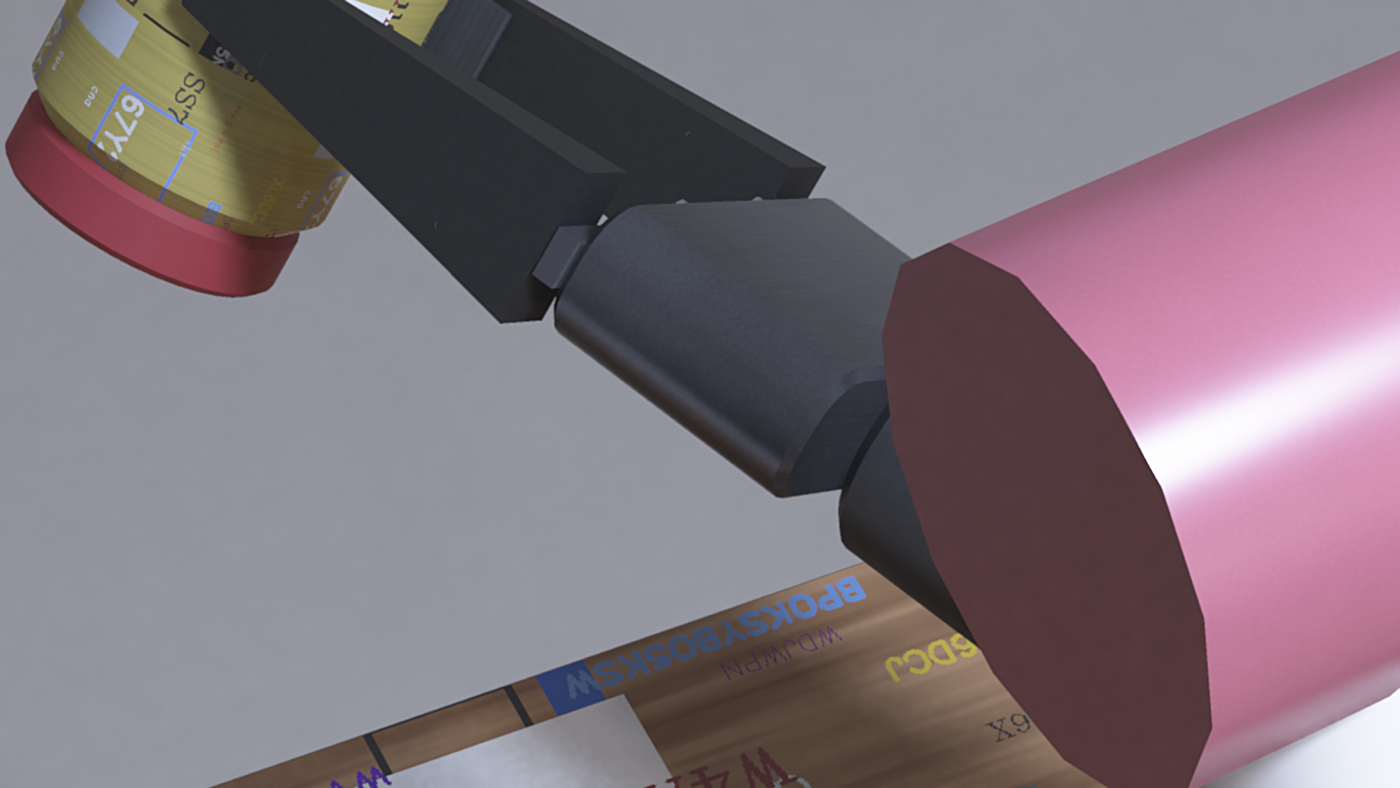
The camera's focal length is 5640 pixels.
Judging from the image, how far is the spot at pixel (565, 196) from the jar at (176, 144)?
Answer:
10.5 cm
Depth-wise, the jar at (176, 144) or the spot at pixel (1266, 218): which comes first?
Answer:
the spot at pixel (1266, 218)
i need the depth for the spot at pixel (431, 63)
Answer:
110.6 cm
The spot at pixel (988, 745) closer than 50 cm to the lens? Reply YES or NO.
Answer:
NO
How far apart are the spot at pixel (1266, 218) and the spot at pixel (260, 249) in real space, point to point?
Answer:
40.7 cm
